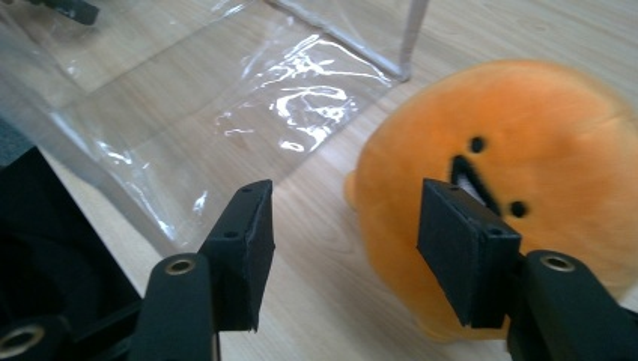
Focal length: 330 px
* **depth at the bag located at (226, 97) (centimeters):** 29
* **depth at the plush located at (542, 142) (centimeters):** 11
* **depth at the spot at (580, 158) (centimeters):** 11
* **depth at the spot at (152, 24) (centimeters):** 34
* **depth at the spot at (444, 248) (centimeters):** 9
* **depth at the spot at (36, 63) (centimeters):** 32
